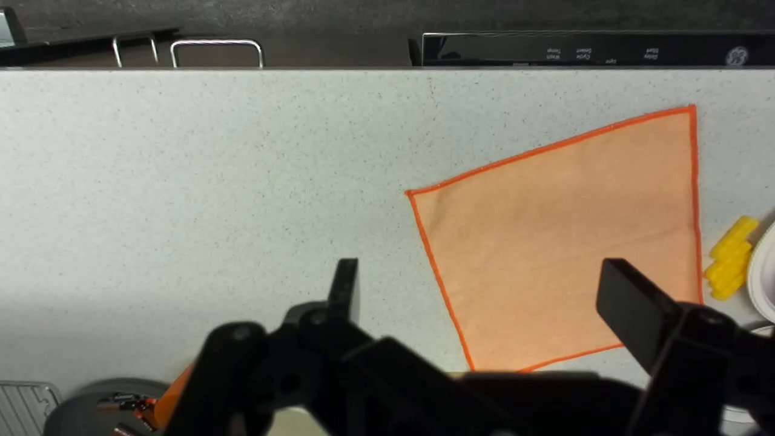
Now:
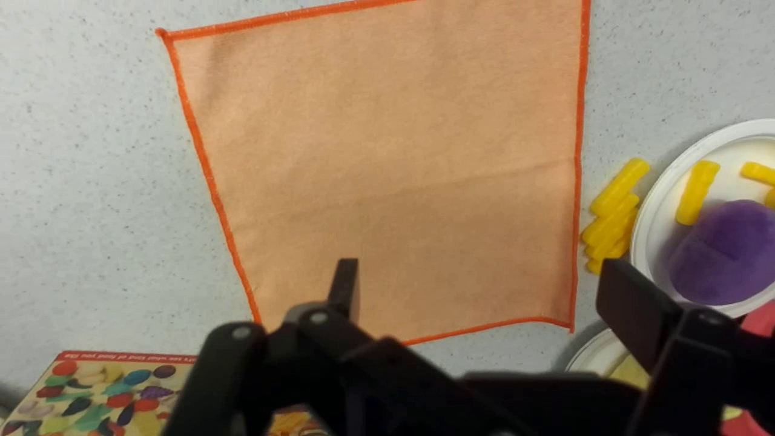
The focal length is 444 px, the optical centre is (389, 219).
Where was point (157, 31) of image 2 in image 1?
[405, 191]
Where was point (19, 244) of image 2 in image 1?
hidden
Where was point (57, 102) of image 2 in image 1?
[346, 236]
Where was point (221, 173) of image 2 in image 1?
[441, 263]
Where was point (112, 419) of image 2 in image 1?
hidden
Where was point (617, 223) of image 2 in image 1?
[734, 264]
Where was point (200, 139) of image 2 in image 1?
[428, 245]
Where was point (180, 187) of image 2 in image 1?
[415, 274]
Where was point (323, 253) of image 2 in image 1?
[508, 304]
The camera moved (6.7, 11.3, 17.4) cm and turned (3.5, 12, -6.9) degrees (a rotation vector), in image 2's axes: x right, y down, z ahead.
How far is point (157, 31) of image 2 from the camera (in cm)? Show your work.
Match in image 1: (405, 191)
Lens distortion: small
With the camera's turn undone = (405, 191) rotated by (-3.5, -12, 6.9) degrees = (313, 214)
Parallax in y = 214 − 31 = 183 px
Pixels from centre = 214 − 219 = -5 px
Depth = (focal length × move down − pixels from centre × move ahead) ÷ parallax = (444 × 11.3 − (-5) × 17.4) ÷ 183 = (5017.2 − (-87)) ÷ 183 = 5104.2 ÷ 183 = 27.9 cm
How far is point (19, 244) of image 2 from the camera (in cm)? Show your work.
Match in image 1: hidden, so can't triangulate
Depth ≈ 32.7 cm
